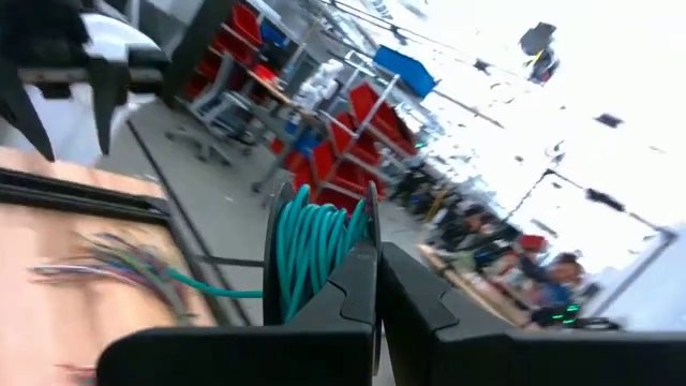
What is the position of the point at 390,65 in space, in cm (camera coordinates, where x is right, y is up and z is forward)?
(41.1, 114.9, 309.4)

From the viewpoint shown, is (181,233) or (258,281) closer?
(181,233)

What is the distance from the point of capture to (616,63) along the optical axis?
2.881 meters

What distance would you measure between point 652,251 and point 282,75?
159.64 inches

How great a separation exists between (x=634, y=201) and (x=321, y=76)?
291.3 centimetres

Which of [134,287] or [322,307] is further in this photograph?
[134,287]

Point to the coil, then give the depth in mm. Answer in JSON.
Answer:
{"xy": [314, 246], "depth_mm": 106}

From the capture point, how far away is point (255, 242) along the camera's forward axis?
2.737 m

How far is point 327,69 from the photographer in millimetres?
3468

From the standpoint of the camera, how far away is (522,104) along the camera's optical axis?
3789 mm

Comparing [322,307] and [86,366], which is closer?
[322,307]

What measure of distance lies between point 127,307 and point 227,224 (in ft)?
7.476

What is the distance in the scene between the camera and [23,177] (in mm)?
587

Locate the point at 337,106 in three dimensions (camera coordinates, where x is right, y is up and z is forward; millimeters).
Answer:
(-75, 876, 3460)

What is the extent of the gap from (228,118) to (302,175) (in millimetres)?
1089

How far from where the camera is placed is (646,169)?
269.7cm

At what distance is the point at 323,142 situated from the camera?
3460 millimetres

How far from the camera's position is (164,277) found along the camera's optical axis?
23.57 inches
